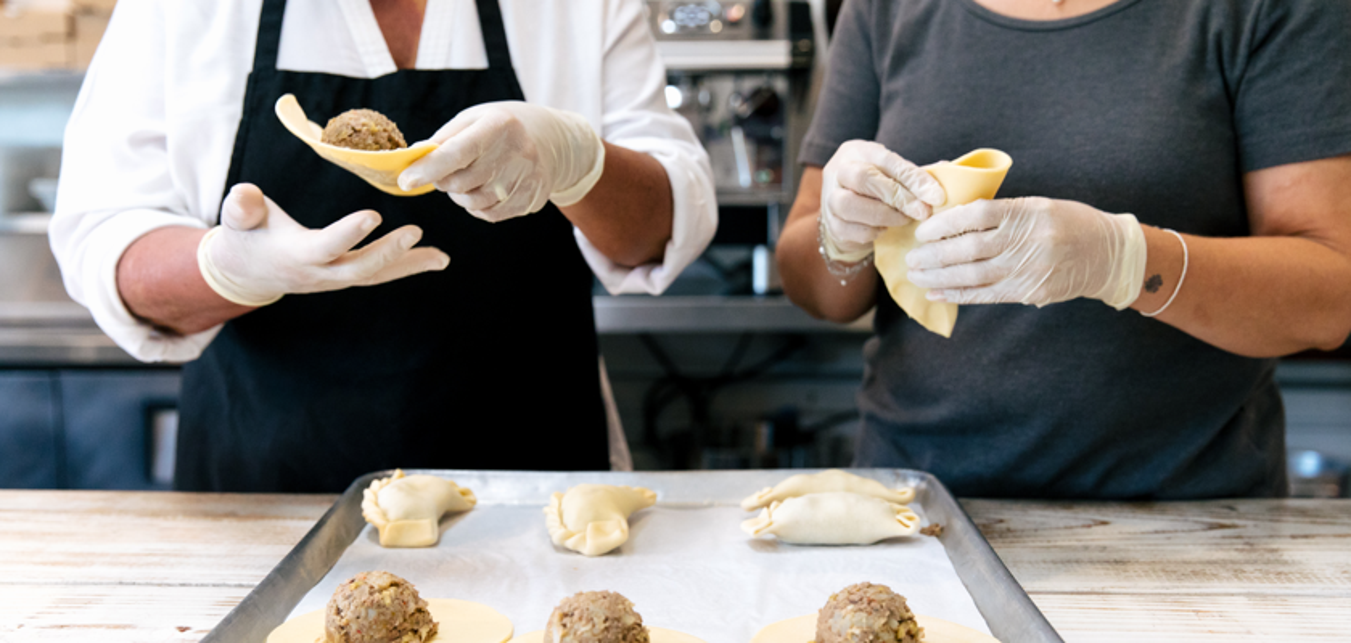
how far away is the pale yellow pastry dough located at 903,238 from the raw empanada located at 827,486 Answer: That's roughly 195 mm.
How long is the pale yellow pastry dough located at 903,238 from one end to the other? Answer: I'd say 134 mm.
The raw empanada located at 827,486, length end to end? Answer: Roughly 129 mm.
What's the camera's distance to the white latex glove located at 301,251? Answer: It's roughly 779 mm from the lens.
